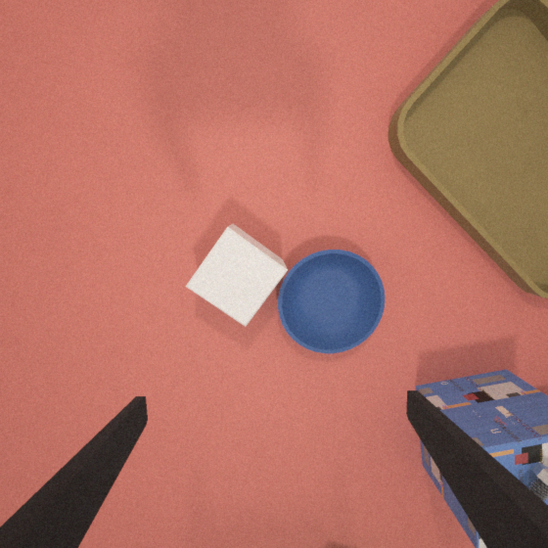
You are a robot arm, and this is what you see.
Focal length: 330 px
The image puts the bowl @ (331, 301) at a depth of 0.255 m.
The camera is separated from the box @ (493, 425) by 0.220 m.
The distance between the lens and the cube @ (238, 275) is 0.205 m.
